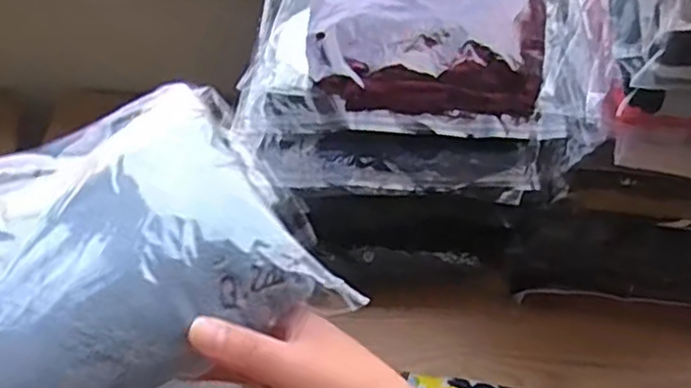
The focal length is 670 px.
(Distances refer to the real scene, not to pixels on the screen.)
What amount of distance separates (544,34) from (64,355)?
446 mm

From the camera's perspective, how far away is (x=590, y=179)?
56.4 cm

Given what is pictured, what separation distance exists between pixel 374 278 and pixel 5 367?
0.413 meters

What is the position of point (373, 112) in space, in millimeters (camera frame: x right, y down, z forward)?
(23, -66, 539)

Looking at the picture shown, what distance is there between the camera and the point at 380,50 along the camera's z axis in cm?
53.4

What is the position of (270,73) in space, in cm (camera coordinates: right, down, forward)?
(-6.2, -10.1, 56.4)

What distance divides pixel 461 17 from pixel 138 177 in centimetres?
30.5

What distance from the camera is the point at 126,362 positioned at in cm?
31.9

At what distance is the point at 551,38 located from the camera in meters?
0.568

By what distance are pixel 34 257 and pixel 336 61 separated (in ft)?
0.916

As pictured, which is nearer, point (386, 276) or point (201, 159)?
point (201, 159)

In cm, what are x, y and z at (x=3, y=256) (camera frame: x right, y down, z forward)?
(-16.4, 3.0, 33.5)

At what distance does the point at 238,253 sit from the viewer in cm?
33.3

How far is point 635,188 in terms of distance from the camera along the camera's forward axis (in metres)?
0.565

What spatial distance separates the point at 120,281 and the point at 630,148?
0.408m

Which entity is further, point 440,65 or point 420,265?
point 420,265

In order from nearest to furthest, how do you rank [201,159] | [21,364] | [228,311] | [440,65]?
[21,364] → [228,311] → [201,159] → [440,65]

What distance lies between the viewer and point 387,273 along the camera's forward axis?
0.675m

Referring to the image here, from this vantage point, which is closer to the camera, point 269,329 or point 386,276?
point 269,329

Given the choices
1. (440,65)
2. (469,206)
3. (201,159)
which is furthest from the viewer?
(469,206)

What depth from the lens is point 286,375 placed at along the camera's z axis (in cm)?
31.8

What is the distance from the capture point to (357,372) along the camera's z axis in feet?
1.079

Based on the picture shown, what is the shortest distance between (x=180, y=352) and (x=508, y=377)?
45.4cm
